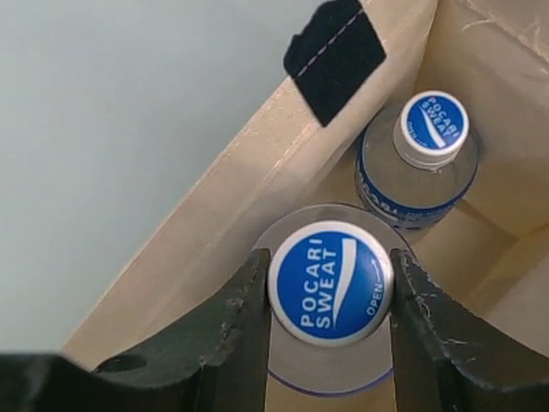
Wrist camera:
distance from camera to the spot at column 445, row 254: 40.8 cm
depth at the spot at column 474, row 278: 40.2 cm
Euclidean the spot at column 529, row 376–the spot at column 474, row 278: 36.0 cm
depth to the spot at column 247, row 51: 46.4 cm
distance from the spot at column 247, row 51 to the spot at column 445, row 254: 23.8 cm
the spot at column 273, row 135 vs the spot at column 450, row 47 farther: the spot at column 450, row 47
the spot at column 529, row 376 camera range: 6.5 cm
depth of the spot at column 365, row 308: 12.4 cm
